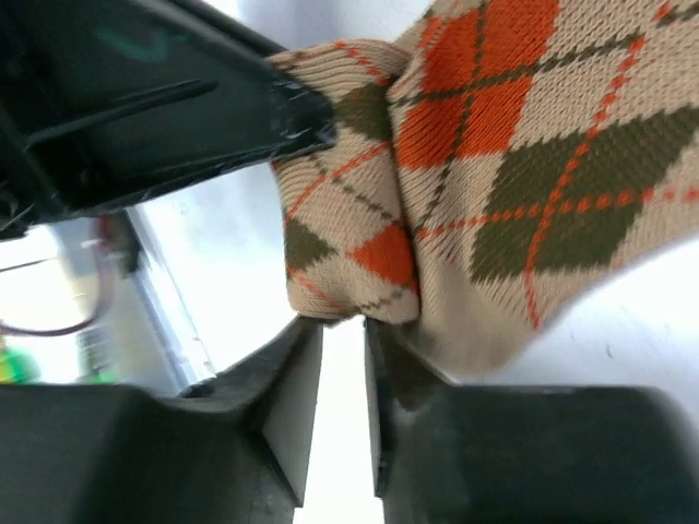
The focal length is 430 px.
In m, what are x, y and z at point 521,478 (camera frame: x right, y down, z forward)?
(0.011, 0.015, 0.030)

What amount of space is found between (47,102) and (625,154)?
0.140 m

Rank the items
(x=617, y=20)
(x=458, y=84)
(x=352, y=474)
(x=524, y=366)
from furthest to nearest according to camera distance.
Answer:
1. (x=352, y=474)
2. (x=524, y=366)
3. (x=458, y=84)
4. (x=617, y=20)

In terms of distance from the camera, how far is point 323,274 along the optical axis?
12.3 cm

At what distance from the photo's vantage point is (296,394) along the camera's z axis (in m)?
0.112

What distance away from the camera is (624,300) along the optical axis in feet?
0.320

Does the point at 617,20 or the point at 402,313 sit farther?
the point at 402,313

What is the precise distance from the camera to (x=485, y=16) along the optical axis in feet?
0.298

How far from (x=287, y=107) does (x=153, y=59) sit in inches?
1.41

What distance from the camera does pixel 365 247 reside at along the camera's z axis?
0.115 m

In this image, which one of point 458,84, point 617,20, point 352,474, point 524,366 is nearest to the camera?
point 617,20

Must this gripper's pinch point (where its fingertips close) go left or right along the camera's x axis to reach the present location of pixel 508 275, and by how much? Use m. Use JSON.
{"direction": "right", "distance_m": 0.042}

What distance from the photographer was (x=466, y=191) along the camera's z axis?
10.8cm

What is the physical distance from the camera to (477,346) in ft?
0.410

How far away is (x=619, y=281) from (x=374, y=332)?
0.195 ft

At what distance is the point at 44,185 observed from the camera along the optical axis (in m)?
0.114

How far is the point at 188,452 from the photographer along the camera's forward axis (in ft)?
0.165

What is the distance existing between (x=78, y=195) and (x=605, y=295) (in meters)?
0.142

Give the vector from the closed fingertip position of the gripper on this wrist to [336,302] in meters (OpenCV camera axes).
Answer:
(-0.001, -0.006, -0.022)

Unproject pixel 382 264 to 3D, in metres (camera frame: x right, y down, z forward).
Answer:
(0.007, 0.001, 0.117)

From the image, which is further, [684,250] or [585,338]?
[585,338]

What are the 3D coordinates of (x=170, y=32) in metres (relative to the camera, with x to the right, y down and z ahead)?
(-0.046, -0.056, 0.105)

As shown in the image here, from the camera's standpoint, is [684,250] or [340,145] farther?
[340,145]

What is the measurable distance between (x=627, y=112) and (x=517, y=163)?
23 mm

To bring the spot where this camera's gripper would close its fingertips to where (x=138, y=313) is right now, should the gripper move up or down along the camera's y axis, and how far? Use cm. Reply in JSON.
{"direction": "down", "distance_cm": 4.4}

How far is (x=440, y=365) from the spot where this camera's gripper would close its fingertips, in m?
0.038

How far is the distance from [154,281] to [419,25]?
0.380 meters
